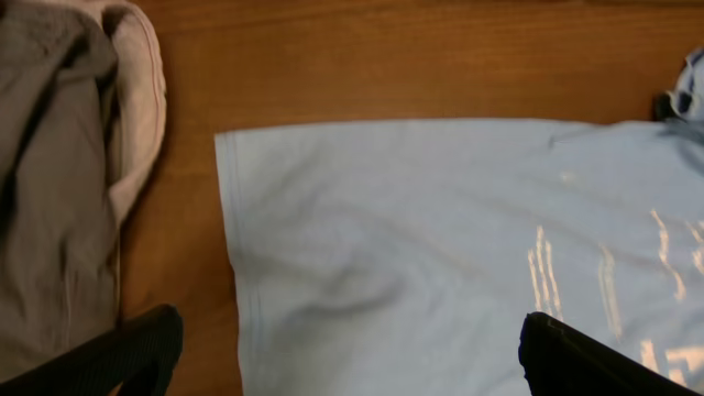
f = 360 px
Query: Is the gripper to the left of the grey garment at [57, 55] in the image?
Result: no
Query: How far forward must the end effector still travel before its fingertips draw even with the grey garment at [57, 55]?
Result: Close to 0.130 m.
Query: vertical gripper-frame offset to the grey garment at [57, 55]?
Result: It's 0.058 m up.
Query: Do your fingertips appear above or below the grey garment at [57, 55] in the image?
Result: The fingertips appear below the grey garment at [57, 55] in the image.
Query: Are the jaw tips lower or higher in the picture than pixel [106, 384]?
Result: The jaw tips are higher in the picture.
